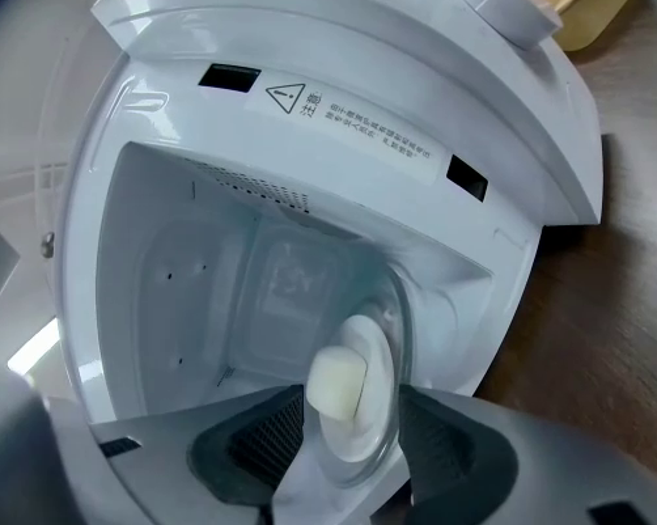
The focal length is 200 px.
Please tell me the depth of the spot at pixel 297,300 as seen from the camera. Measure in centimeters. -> 32.1 cm
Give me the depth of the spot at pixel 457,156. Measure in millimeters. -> 62 mm
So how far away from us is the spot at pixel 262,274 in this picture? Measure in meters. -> 0.312 m
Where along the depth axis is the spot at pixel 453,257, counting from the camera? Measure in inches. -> 3.2 in
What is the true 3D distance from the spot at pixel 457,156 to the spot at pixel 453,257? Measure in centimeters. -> 4.3 cm
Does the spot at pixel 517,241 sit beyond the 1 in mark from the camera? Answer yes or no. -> yes
